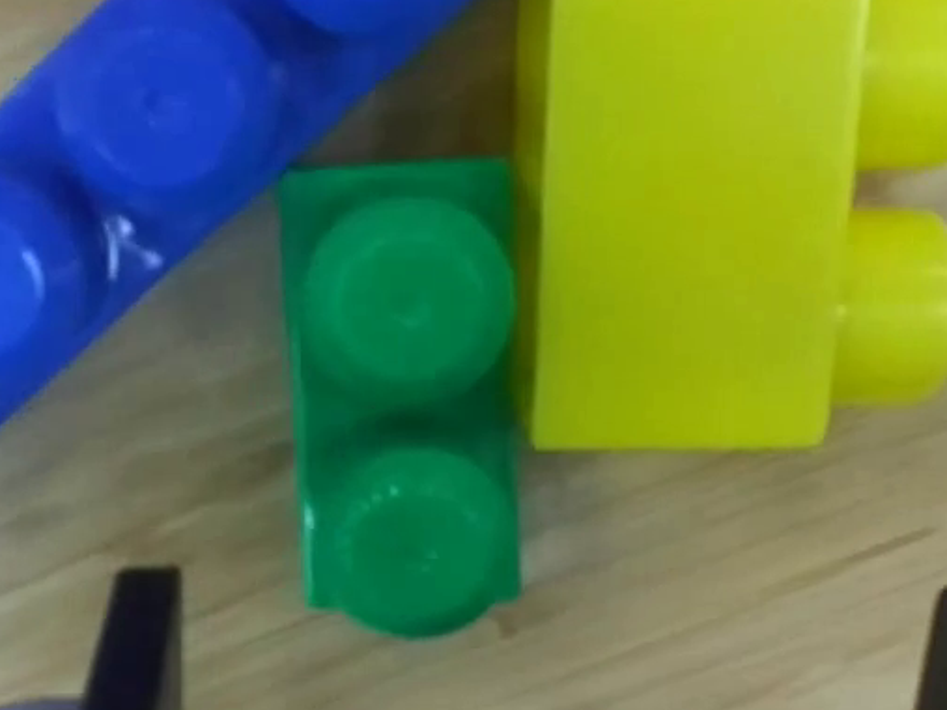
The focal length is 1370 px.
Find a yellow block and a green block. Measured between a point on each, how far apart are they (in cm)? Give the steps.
Yellow block: pixel (751, 64), depth ≈ 16.4 cm
Green block: pixel (395, 227), depth ≈ 16.5 cm
Gap in the image plane ≈ 4.7 cm
Depth gap = 16.5 - 16.4 = 0.1 cm
Distance = √(gap in the image plane² + depth gap²) = √(4.7² + 0.1²) = 4.7 cm
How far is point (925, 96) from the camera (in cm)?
16.8
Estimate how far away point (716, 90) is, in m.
0.165
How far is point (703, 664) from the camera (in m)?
0.222
